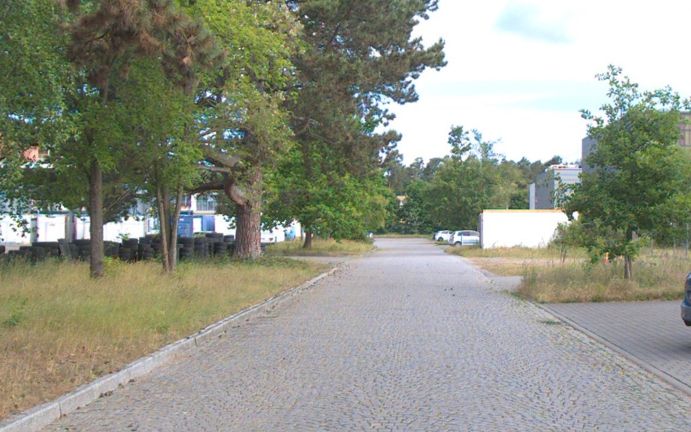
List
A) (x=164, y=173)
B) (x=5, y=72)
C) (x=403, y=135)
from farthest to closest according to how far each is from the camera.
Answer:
(x=403, y=135) > (x=164, y=173) > (x=5, y=72)

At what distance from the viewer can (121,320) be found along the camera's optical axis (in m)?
12.8

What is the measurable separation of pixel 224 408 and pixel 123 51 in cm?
514

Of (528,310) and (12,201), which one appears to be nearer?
(528,310)

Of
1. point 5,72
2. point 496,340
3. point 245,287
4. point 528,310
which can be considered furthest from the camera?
point 245,287

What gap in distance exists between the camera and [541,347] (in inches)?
516

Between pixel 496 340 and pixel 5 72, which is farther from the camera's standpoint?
pixel 5 72

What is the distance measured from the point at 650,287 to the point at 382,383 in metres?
14.4

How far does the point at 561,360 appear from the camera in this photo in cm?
1180

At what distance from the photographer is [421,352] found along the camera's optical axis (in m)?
12.3

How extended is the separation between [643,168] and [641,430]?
16.4m

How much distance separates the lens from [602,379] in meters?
10.4

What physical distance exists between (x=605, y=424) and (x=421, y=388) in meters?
2.10

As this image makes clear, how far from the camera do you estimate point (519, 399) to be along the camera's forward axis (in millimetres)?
8810

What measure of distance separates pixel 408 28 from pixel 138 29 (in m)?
19.5

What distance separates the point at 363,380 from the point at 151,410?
2366mm

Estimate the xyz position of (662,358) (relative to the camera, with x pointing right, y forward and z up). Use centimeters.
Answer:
(422, 1239, -180)

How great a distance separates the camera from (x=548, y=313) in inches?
771

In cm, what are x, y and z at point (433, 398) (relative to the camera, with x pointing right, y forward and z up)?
(83, 889, -163)

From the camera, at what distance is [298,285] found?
26995 millimetres

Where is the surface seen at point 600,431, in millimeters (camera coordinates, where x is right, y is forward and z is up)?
(2052, 7518, -1656)

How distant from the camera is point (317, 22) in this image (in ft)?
89.4

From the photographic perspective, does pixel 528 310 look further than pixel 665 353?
Yes
